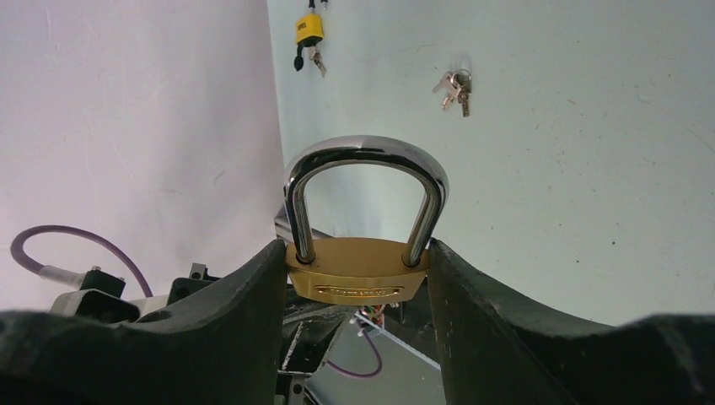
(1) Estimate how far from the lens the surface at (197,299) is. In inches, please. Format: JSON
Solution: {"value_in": 3.4}
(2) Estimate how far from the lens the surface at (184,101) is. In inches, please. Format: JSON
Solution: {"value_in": 26.6}
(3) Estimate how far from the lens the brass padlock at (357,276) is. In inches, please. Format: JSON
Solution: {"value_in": 5.5}
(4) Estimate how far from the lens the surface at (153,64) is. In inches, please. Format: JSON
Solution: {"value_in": 24.9}
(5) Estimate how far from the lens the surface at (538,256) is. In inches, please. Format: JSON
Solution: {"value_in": 15.3}
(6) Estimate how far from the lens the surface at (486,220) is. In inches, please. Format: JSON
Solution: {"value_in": 16.9}
